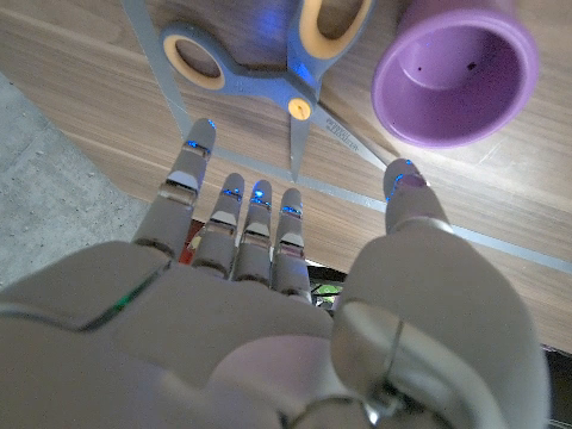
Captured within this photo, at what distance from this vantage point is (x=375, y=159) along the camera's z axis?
0.755 feet

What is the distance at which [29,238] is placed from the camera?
41.0 cm

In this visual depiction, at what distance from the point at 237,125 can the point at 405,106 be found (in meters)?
0.164

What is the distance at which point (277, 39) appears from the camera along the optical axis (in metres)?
0.169

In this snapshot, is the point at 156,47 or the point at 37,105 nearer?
the point at 156,47

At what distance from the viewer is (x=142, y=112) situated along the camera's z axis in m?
0.287

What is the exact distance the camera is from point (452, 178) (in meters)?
0.213

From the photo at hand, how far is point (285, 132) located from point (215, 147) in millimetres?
104

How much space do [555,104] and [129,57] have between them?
0.296 meters

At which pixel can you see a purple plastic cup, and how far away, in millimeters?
(453, 74), 136 millimeters

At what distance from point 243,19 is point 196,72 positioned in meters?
0.061

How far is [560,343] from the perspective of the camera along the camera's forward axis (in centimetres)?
47.6

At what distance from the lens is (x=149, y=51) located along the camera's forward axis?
0.213 m

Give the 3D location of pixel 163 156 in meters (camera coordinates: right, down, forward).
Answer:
(-0.158, -0.069, 0.360)

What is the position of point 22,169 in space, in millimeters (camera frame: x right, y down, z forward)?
(-340, -53, 370)

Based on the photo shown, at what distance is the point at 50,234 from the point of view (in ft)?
1.438

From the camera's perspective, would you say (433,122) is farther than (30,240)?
No

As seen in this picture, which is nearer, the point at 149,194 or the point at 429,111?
the point at 429,111
